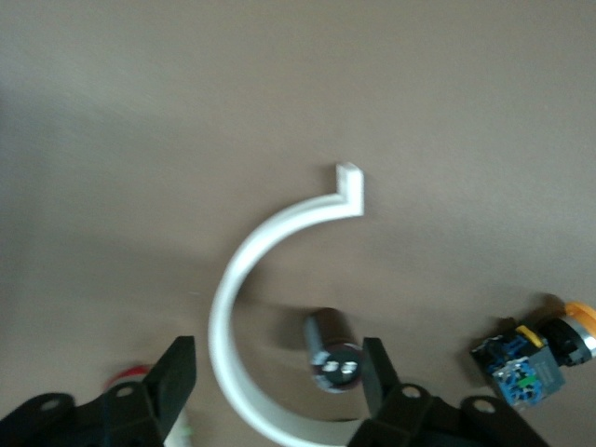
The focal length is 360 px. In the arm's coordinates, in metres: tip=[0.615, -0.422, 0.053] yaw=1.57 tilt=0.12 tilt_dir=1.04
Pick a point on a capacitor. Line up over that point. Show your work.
Capacitor: pixel (332, 351)
Going straight down, the gripper lands at: (274, 313)
Error right in the image ≈ 0.029 m
Error up in the image ≈ -0.005 m
Image right, in the arm's axes = (cos(yaw), sin(yaw)) = (cos(1.57), sin(1.57)) = (0.001, 1.000)
Image up, in the arm's axes = (-sin(yaw), cos(yaw)) = (-1.000, 0.001)
Move = error right × image right + error up × image up = 0.029 × (0.001, 1.000) + (-0.005) × (-1.000, 0.001) = (0.005, 0.029) m
New position = tip + move = (0.615, -0.422) + (0.005, 0.029) = (0.620, -0.393) m
Distance to move = √(0.005² + 0.029²) = 0.029 m
Lined up already (within 0.02 m)? 0.029 ≥ 0.02, so no
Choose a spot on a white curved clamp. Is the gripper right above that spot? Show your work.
White curved clamp: pixel (222, 315)
Going straight down, the gripper lands at: (274, 313)
Error right in the image ≈ -0.029 m
Error up in the image ≈ 0.009 m
Image right, in the arm's axes = (cos(yaw), sin(yaw)) = (cos(1.57), sin(1.57)) = (0.001, 1.000)
Image up, in the arm's axes = (-sin(yaw), cos(yaw)) = (-1.000, 0.001)
Move = error right × image right + error up × image up = -0.029 × (0.001, 1.000) + 0.009 × (-1.000, 0.001) = (-0.009, -0.029) m
New position = tip + move = (0.615, -0.422) + (-0.009, -0.029) = (0.606, -0.451) m
Distance to move = √((-0.009)² + (-0.029)²) = 0.030 m
Lined up (within 0.02 m)? 0.030 ≥ 0.02, so no
